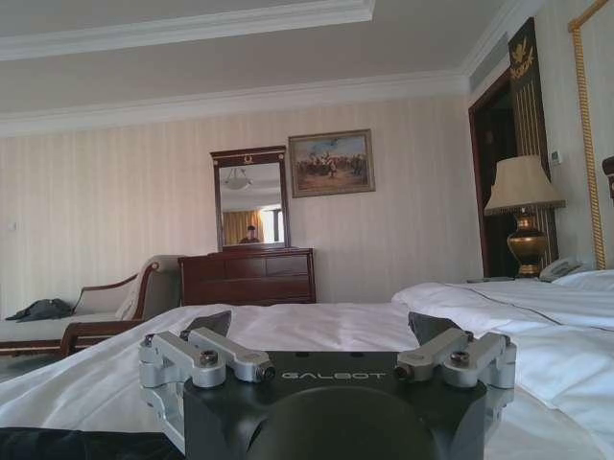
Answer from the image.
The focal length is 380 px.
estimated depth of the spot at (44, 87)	3.32 m.
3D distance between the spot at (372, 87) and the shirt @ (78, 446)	3.74 m.
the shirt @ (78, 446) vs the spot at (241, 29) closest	The shirt @ (78, 446).
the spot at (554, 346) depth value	0.54 m.
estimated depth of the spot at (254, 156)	3.61 m.
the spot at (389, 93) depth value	3.63 m.
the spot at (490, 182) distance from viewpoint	3.35 m.
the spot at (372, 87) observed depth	3.64 m.
